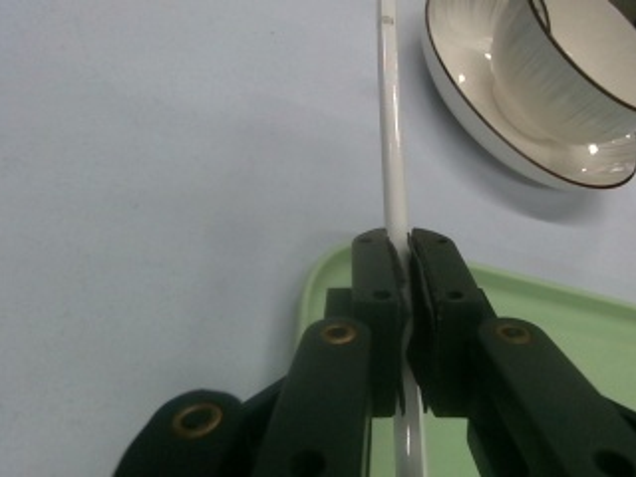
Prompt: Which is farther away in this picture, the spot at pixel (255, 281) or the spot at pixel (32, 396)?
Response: the spot at pixel (255, 281)

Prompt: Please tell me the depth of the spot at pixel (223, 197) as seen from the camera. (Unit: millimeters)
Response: 183 mm

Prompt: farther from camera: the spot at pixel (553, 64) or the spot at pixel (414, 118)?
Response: the spot at pixel (414, 118)

